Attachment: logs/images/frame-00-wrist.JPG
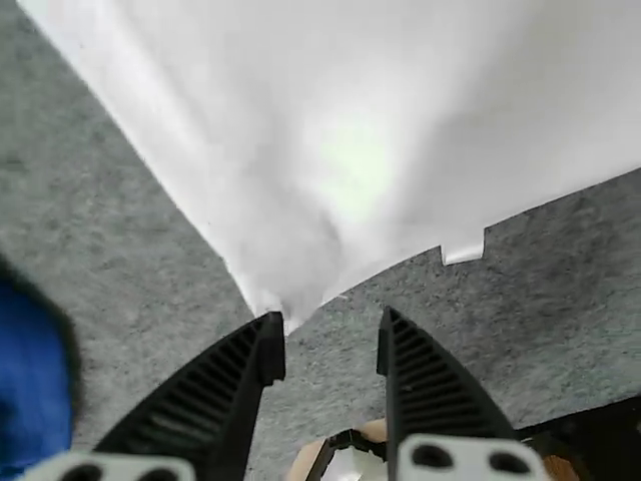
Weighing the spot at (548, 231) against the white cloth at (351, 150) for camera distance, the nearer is the white cloth at (351, 150).
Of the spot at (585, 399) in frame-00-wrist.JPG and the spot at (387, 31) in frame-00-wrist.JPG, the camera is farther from the spot at (585, 399) in frame-00-wrist.JPG.
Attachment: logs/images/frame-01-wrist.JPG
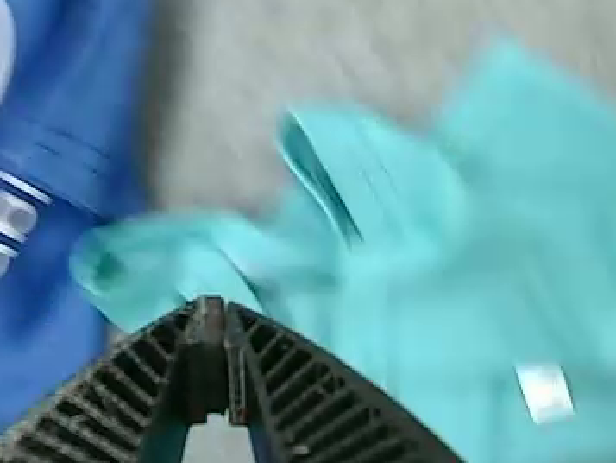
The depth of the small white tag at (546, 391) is 28 centimetres.
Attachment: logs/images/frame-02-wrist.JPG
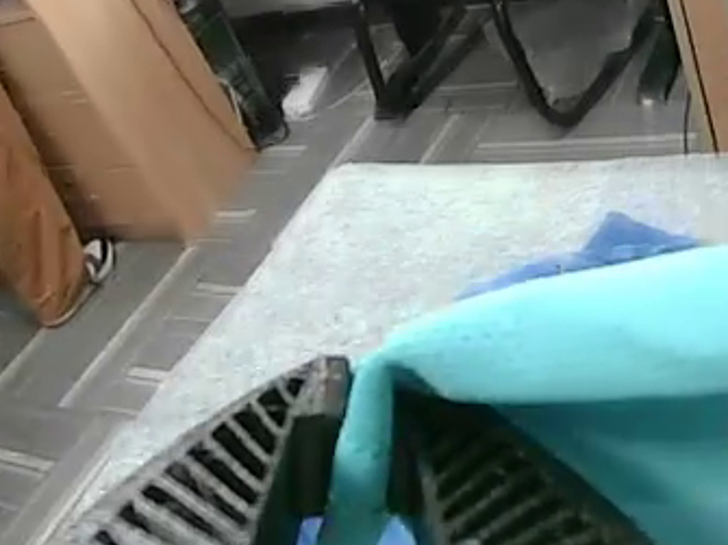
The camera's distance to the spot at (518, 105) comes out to 217 centimetres.
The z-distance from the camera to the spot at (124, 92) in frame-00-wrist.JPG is 12 centimetres.
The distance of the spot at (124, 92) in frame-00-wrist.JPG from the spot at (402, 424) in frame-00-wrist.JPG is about 10 centimetres.
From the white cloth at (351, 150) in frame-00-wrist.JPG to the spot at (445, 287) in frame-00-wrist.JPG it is 8 centimetres.
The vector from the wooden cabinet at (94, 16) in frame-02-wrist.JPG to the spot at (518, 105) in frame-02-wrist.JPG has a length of 93 centimetres.
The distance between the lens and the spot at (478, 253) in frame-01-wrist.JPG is 28 centimetres.
